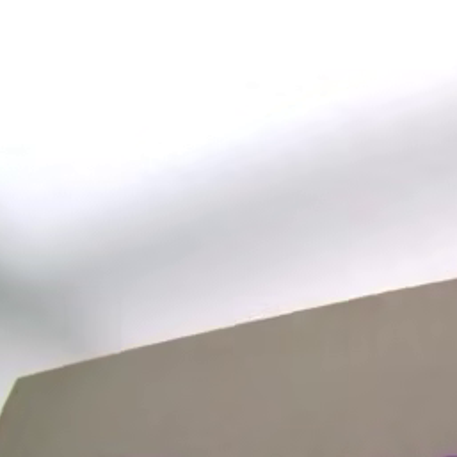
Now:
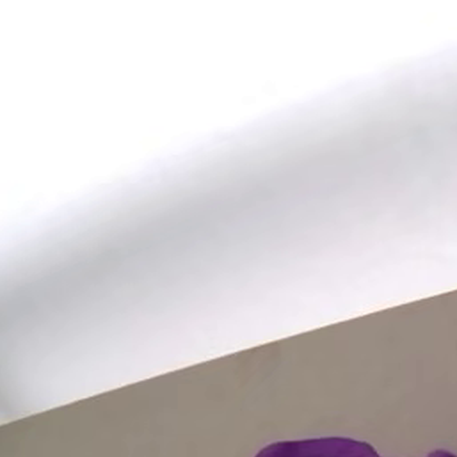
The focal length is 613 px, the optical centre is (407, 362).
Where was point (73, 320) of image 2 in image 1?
[173, 262]
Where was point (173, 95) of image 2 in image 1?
[296, 51]
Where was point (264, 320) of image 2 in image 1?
[364, 275]
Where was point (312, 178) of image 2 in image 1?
[426, 141]
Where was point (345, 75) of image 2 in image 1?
out of view
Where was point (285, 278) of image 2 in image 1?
[390, 235]
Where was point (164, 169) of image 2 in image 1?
[281, 122]
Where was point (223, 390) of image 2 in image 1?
[324, 337]
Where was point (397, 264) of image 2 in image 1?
out of view
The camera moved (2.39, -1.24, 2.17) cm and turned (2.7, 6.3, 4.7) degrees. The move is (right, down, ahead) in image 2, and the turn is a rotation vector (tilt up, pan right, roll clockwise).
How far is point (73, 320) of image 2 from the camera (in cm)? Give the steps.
Same point in image 1: (173, 262)
Lens distortion: too large to triangulate
Depth ≈ 57.9 cm
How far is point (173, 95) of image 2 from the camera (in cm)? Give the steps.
Same point in image 1: (296, 51)
Lens distortion: too large to triangulate
Depth ≈ 40.8 cm
